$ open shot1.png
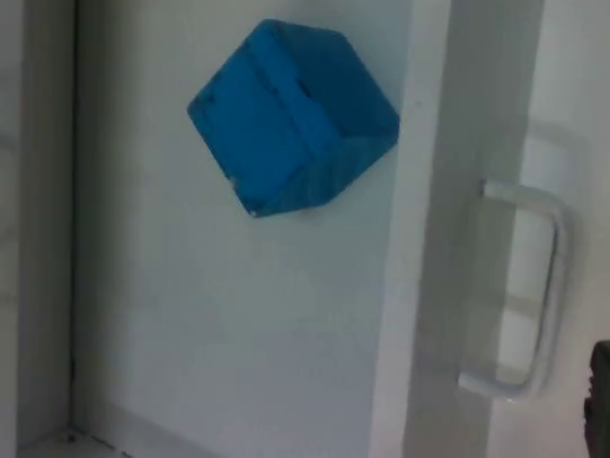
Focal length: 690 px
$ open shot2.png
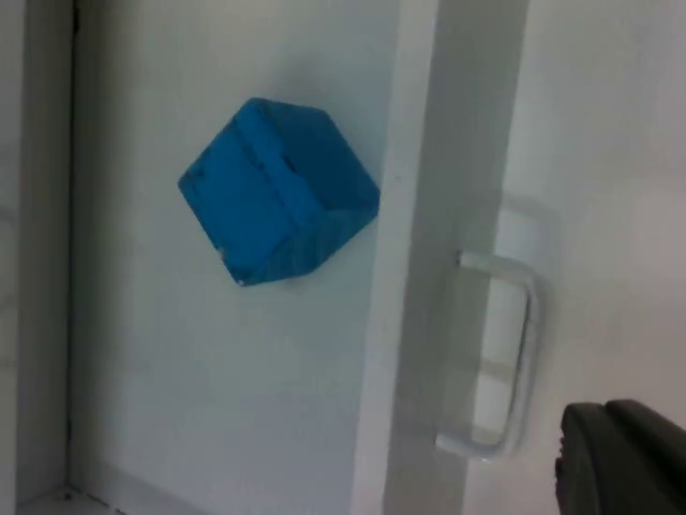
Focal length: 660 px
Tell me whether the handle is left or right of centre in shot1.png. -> right
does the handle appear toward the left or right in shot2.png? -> right
